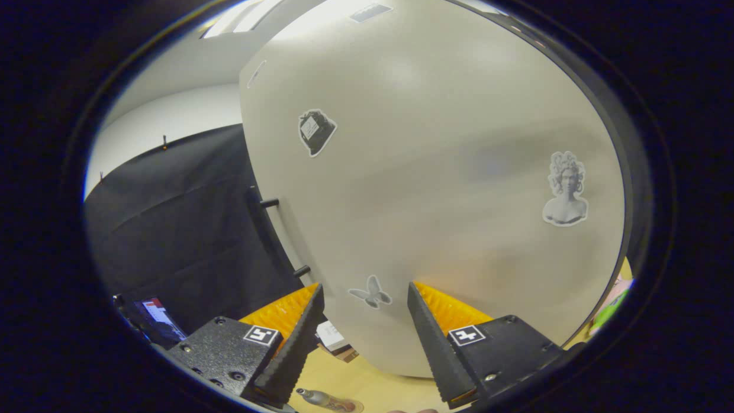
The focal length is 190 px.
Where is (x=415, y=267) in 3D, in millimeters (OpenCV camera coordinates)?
(34, 48, 125)

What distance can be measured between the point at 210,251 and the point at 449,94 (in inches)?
42.06

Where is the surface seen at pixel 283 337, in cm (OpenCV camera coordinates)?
(-4.0, 7.0, 6.3)

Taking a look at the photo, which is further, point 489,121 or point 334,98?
point 334,98

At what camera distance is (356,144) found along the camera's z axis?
128 millimetres

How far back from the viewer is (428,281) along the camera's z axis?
12.1 centimetres

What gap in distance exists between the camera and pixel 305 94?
5.90 inches

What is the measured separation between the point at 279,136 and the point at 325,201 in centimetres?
11.7

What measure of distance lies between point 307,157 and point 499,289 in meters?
0.196

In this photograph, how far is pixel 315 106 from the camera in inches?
5.73

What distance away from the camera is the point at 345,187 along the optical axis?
14.7 cm

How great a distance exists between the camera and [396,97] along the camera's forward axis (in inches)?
3.77

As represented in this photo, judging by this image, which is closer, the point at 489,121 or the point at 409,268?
the point at 489,121

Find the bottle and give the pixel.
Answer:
(322, 400)

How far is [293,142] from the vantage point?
7.15 inches

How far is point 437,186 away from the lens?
0.099 metres

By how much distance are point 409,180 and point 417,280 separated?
0.269ft
